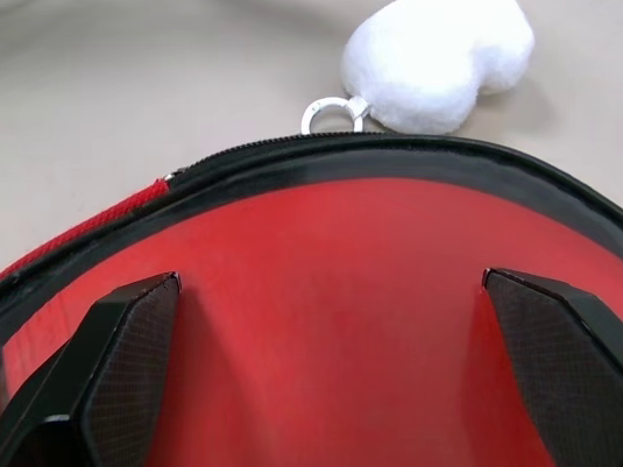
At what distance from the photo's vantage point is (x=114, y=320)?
70 mm

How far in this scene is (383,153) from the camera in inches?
5.46

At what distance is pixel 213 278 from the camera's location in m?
0.11

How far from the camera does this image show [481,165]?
14.7 centimetres

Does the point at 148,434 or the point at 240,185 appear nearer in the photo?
the point at 148,434

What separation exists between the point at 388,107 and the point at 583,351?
119mm

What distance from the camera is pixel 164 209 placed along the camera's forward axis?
11.7cm

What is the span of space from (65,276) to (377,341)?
2.87 inches

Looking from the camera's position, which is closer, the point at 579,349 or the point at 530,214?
the point at 579,349

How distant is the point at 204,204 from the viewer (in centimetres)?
12.0

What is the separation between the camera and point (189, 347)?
96 mm

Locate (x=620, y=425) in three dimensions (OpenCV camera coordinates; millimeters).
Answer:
(42, 26, 64)

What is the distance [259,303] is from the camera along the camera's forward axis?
0.10 meters

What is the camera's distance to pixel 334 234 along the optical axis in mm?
116

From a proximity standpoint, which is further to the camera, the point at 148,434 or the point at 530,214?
the point at 530,214

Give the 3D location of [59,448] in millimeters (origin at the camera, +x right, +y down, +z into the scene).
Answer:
(-32, 27, 56)

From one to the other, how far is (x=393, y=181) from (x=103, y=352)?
8.9 cm

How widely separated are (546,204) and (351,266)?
71mm

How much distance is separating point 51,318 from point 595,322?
0.10 meters

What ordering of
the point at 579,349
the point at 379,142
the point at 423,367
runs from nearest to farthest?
the point at 579,349 < the point at 423,367 < the point at 379,142

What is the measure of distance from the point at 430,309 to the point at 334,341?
0.02 metres

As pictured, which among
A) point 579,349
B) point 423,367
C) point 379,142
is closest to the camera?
point 579,349

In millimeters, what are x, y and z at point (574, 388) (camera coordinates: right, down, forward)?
(41, 24, 73)
